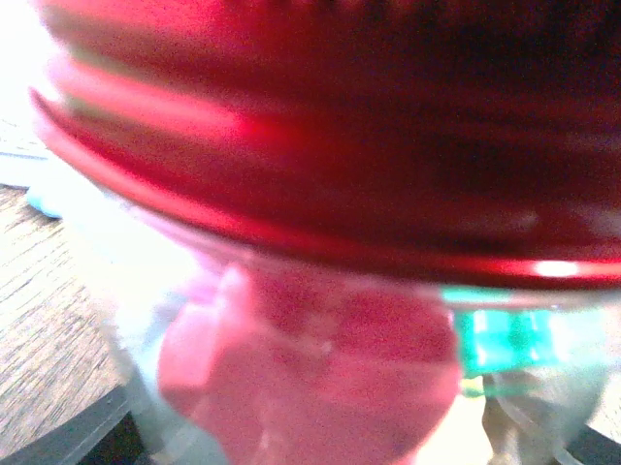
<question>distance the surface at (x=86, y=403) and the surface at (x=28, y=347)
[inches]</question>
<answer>1.2</answer>
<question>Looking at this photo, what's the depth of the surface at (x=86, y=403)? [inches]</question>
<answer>4.4</answer>
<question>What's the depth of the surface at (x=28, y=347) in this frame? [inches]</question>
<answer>4.7</answer>
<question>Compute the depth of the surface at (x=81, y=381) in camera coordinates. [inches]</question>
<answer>4.6</answer>
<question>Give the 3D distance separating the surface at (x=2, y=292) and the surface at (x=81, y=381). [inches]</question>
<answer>2.0</answer>
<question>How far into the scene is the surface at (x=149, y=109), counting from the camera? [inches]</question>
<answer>8.0</answer>
